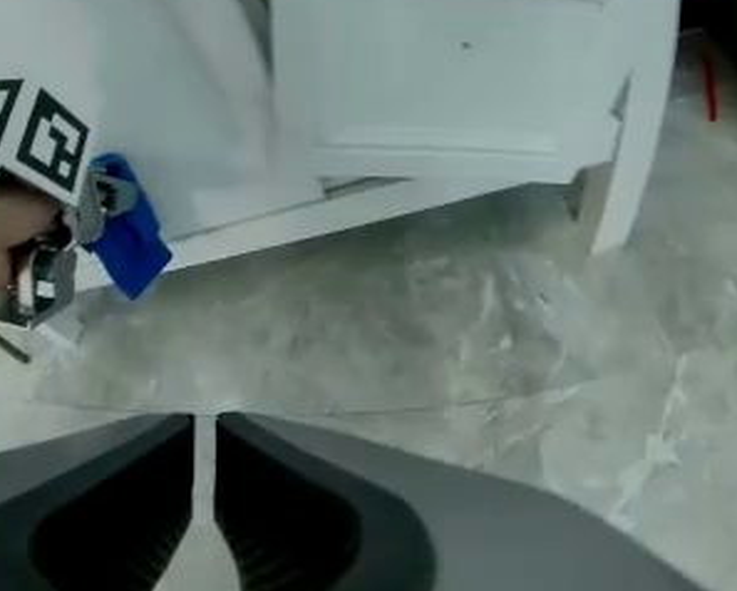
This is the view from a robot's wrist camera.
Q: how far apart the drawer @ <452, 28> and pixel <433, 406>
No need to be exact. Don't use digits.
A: fifteen inches
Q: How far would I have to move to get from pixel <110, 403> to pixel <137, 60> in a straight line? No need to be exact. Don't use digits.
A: twenty-two inches
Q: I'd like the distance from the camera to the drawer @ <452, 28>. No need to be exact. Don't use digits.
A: nine inches
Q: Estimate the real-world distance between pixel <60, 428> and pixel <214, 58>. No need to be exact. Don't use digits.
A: twenty-seven inches
